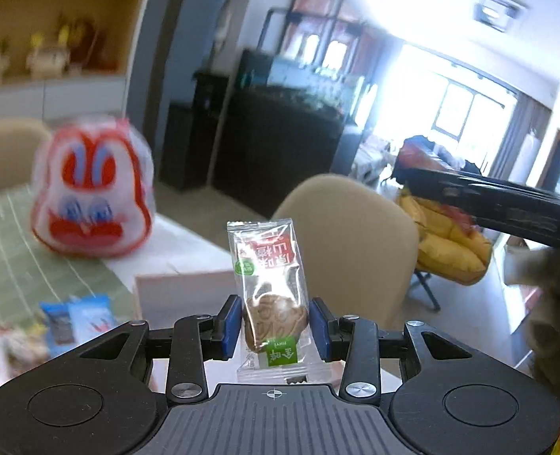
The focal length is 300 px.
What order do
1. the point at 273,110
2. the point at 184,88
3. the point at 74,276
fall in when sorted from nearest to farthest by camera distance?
the point at 74,276, the point at 273,110, the point at 184,88

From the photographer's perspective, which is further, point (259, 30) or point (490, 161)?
point (490, 161)

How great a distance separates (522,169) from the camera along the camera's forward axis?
3.059m

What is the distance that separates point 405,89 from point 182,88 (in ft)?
10.717

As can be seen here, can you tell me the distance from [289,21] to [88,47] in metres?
1.595

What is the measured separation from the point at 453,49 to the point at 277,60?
293.7 centimetres

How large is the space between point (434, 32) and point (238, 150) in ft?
10.985

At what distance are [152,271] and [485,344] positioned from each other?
93.35 inches

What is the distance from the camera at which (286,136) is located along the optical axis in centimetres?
204.2

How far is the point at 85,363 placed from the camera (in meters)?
0.060

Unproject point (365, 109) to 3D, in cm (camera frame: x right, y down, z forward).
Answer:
(62.9, -87.0, 199.0)

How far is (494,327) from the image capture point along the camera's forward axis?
1947mm

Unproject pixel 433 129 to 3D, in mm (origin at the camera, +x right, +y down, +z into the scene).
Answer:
(2360, -1508, 3934)

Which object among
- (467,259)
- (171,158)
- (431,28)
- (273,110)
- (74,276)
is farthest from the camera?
(431,28)

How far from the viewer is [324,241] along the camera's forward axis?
0.735 m

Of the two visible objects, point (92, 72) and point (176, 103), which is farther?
point (176, 103)

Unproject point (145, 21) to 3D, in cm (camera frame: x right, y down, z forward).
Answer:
(-134.4, -209.5, 221.8)

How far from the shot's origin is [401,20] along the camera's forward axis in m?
3.065

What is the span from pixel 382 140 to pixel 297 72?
2584 millimetres

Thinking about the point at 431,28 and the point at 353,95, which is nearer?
the point at 353,95

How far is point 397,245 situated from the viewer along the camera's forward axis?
2.144 ft

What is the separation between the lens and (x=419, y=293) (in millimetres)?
2083

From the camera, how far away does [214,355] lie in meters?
0.095
